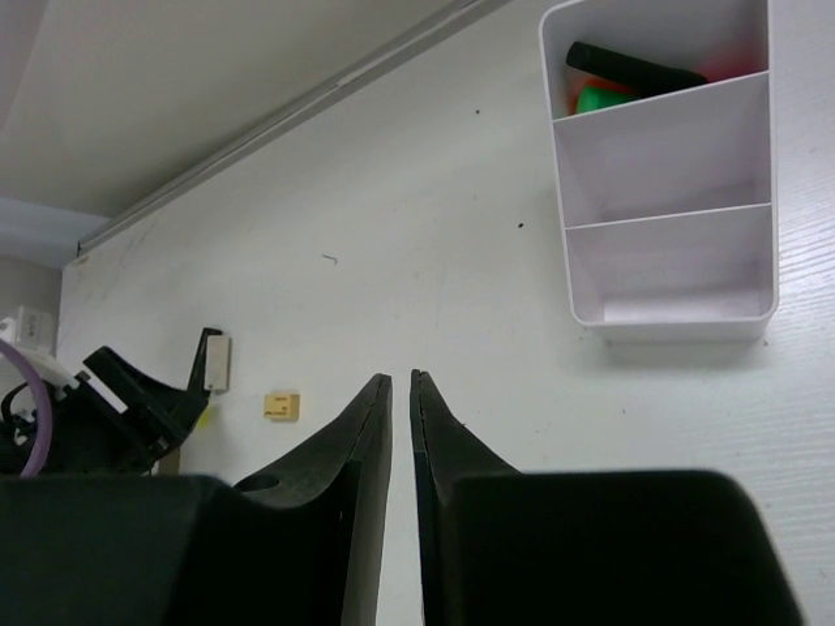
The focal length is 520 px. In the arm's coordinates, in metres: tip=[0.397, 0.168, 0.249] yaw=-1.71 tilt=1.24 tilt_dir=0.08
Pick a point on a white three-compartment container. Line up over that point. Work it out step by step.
White three-compartment container: pixel (668, 176)
Where the gripper would land: (597, 432)
Gap right in the picture ≈ 0.068 m
Gap up in the picture ≈ 0.141 m
Picture right, in the arm's axes = (cos(yaw), sin(yaw)) = (cos(-1.71), sin(-1.71)) = (-0.139, -0.990)
Picture up, in the arm's axes = (-sin(yaw), cos(yaw)) = (0.990, -0.139)
Move = gap right × picture right + gap up × picture up = 0.068 × (-0.139, -0.990) + 0.141 × (0.990, -0.139) = (0.130, -0.087) m
New position = tip + move = (0.397, 0.168) + (0.130, -0.087) = (0.527, 0.081) m
Length of the move = √(0.130² + (-0.087)²) = 0.156 m
Lined up to begin with (within 0.02 m)? 0.156 ≥ 0.02, so no
